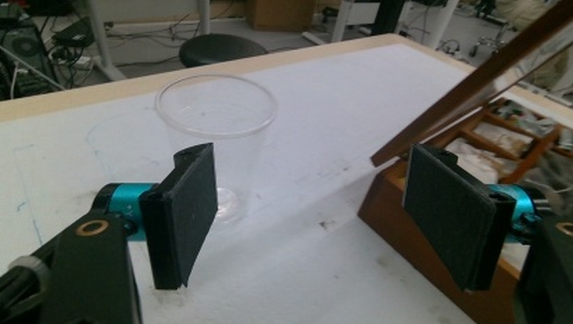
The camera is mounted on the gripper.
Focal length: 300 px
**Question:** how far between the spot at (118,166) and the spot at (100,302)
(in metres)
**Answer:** 0.23 metres

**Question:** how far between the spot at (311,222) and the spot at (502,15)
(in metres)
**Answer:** 3.15 metres

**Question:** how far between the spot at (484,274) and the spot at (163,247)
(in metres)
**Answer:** 0.08 metres

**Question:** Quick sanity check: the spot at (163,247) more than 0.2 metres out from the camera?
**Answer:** nope

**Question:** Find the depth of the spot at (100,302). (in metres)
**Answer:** 0.05 metres

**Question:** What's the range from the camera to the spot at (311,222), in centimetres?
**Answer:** 24 centimetres

